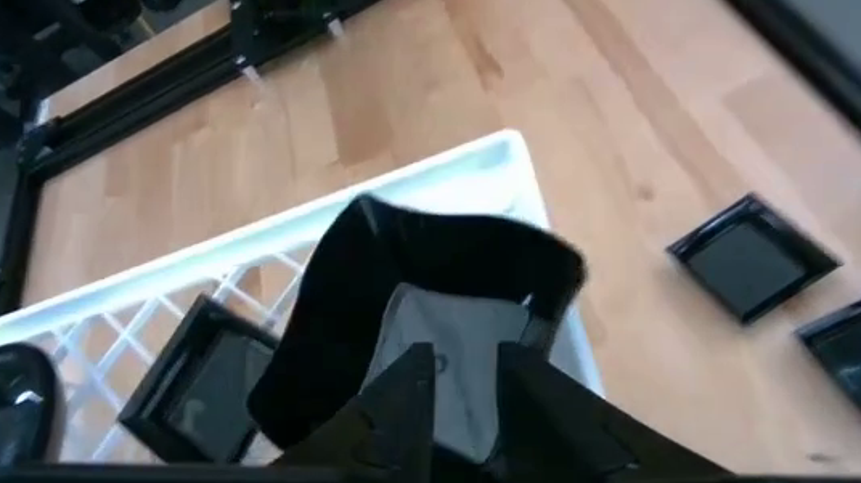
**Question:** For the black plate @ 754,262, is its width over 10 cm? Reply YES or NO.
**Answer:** NO

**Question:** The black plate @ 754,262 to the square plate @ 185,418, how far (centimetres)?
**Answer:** about 31.1 cm

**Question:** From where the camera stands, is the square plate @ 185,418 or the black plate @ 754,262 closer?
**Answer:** the square plate

